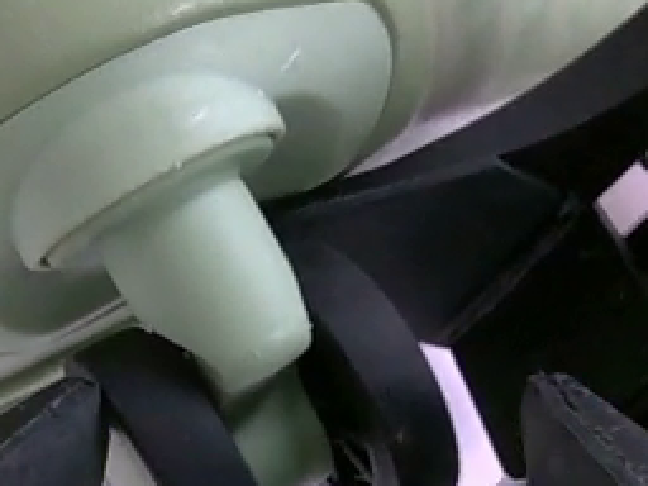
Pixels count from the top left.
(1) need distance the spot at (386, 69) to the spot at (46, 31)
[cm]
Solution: 6.2
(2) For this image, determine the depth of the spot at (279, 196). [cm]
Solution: 17.2
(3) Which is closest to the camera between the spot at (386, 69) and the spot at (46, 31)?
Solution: spot at (46, 31)
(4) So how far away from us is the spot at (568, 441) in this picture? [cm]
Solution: 12.0
